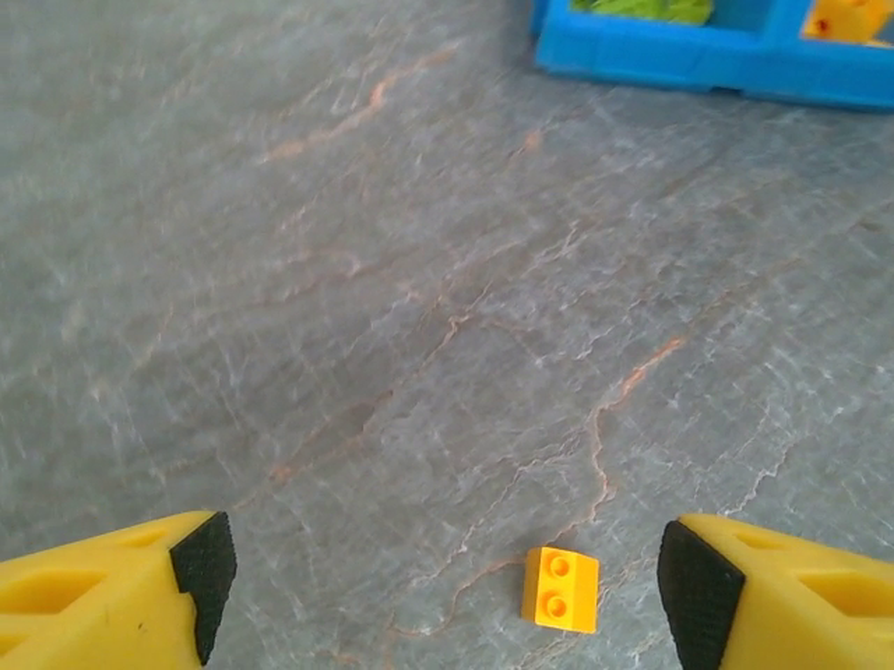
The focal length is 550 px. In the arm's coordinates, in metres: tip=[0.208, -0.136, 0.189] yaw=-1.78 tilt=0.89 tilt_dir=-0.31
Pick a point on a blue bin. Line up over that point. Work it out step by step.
Blue bin: pixel (749, 49)
Where the gripper would land: (405, 570)
Offset right in the image ≈ 0.216 m
Offset up in the image ≈ 0.312 m
Image right, in the arm's axes = (cos(yaw), sin(yaw)) = (cos(-1.78), sin(-1.78)) = (-0.208, -0.978)
Image up, in the arm's axes = (-sin(yaw), cos(yaw)) = (0.978, -0.208)
Move = offset right * image right + offset up * image up = 0.216 * (-0.208, -0.978) + 0.312 * (0.978, -0.208) = (0.260, -0.276) m
Target = tip + move = (0.208, -0.136) + (0.260, -0.276) = (0.468, -0.412) m
Length of the move = sqrt(0.260^2 + (-0.276)^2) = 0.379 m
Lined up before moving (within 0.02 m)? 0.379 >= 0.02, so no
